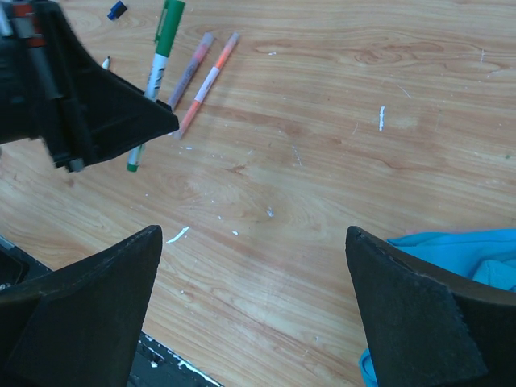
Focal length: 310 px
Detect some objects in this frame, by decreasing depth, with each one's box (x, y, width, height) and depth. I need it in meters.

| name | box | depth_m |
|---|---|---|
| purple marker | [168, 32, 46, 79] | 0.413 |
| orange marker | [173, 32, 66, 107] | 0.397 |
| blue cloth | [359, 229, 157, 158] | 0.221 |

